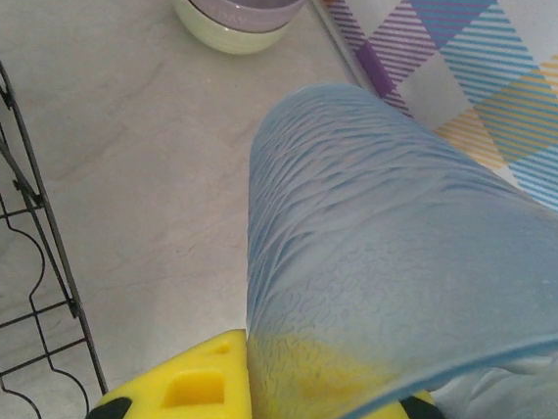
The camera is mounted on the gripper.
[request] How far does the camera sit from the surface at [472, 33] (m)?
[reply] approximately 0.477m
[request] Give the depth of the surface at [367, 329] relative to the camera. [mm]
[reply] approximately 64mm
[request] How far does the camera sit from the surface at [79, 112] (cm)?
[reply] approximately 39.4cm
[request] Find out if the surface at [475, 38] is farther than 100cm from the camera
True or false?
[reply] false
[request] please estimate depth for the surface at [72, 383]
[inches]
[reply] approximately 12.9in
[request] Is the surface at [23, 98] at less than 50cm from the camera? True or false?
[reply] true
